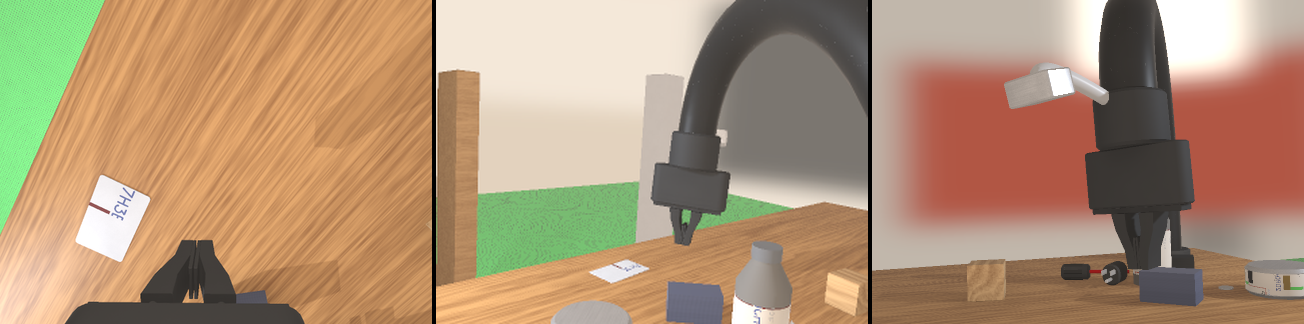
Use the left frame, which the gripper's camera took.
In this image, the depth of the card at [112, 218] is roughly 0.235m.
A straight line from the point at [74, 100] to the card at [112, 218] would be 0.119m long.
Looking at the point at [57, 267] and the point at [125, 128], what sits nearer the lens is the point at [125, 128].
Looking through the camera, the point at [123, 123] is about 0.210m away.
